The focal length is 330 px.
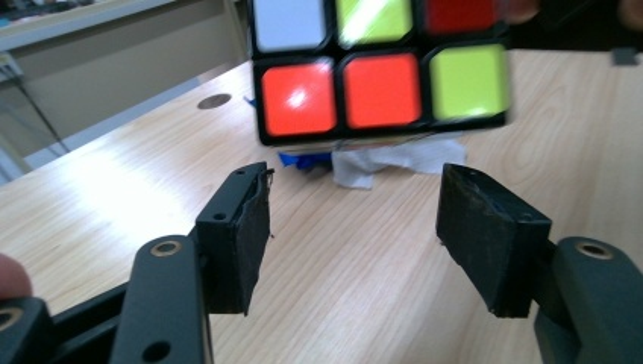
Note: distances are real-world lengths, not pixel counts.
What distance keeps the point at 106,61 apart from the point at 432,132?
5.538ft

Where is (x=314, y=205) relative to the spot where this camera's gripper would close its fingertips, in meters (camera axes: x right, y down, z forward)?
(-0.015, 0.011, 0.141)

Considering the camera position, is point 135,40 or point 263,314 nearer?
point 263,314

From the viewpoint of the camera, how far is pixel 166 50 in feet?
5.19

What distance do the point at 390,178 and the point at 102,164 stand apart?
32.5 centimetres

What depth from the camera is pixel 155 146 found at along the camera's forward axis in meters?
0.39

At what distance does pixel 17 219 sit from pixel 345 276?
0.33m

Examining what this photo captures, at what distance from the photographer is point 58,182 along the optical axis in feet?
1.17

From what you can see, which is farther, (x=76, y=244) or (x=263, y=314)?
(x=76, y=244)

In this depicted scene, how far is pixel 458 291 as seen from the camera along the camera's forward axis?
0.18 meters

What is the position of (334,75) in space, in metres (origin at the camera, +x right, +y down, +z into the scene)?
(0.003, -0.027, 0.084)

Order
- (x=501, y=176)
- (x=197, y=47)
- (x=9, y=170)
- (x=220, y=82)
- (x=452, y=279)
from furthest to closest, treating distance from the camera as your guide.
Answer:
(x=197, y=47)
(x=9, y=170)
(x=220, y=82)
(x=501, y=176)
(x=452, y=279)

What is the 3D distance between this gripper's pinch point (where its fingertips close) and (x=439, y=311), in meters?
0.10

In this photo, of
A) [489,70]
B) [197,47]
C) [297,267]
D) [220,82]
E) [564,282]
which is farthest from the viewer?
[197,47]

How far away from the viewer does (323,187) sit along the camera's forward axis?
0.27 meters

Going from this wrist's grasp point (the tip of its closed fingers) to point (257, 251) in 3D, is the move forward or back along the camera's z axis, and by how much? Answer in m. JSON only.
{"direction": "back", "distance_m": 0.022}

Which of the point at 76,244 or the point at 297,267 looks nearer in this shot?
the point at 297,267

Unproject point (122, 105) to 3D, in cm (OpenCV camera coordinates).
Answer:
(-90.7, -34.9, 149.0)

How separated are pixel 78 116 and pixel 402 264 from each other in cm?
160.7

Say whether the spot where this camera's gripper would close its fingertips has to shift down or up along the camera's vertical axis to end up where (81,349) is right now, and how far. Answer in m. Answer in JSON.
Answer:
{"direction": "down", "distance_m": 0.022}

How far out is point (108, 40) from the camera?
1.38 metres

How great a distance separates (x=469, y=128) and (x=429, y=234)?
140mm

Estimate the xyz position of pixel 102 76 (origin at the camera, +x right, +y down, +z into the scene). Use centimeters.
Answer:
(-93.4, -45.0, 139.4)

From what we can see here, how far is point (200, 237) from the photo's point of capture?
0.07m

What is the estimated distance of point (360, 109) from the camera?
3.36 inches

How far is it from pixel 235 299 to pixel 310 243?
14.8 centimetres

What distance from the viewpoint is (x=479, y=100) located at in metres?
0.08
